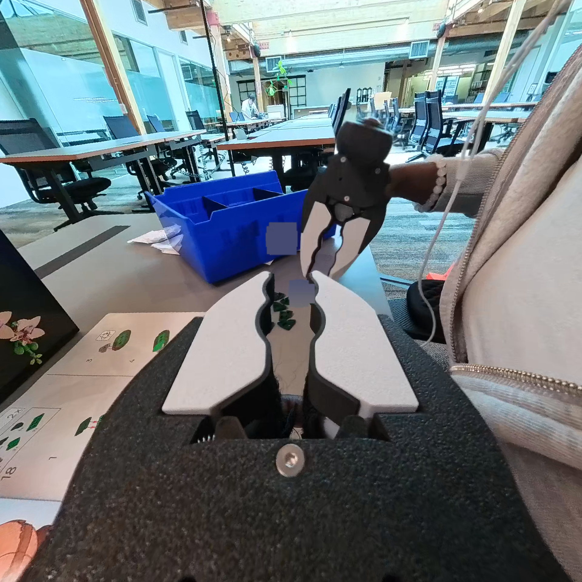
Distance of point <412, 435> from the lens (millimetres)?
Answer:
57
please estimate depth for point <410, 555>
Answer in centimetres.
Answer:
3.8
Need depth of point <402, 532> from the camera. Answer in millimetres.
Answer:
41
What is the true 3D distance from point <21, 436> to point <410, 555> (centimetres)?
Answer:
29.6
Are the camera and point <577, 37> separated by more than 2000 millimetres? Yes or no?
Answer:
yes
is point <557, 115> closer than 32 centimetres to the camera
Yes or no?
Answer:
yes
